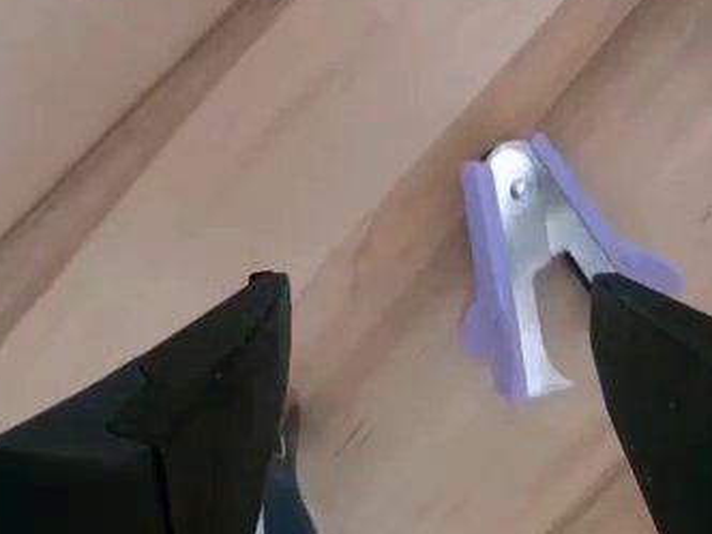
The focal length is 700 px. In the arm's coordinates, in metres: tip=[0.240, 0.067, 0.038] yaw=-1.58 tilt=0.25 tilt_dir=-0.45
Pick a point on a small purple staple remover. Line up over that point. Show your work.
Small purple staple remover: pixel (537, 260)
Going straight down, the gripper lands at: (405, 248)
Offset right in the image: about 0.025 m
Offset up in the image: about 0.001 m
Image right, in the arm's axes = (cos(yaw), sin(yaw)) = (cos(-1.58), sin(-1.58)) = (-0.009, -1.000)
Image up, in the arm's axes = (-sin(yaw), cos(yaw)) = (1.000, -0.009)
Move = offset right * image right + offset up * image up = 0.025 * (-0.009, -1.000) + 0.001 * (1.000, -0.009) = (0.001, -0.025) m
Goal = tip + move = (0.240, 0.067) + (0.001, -0.025) = (0.241, 0.042) m
Length of the move = sqrt(0.001^2 + (-0.025)^2) = 0.025 m
Lined up before the move (within 0.02 m)? 0.025 >= 0.02, so no
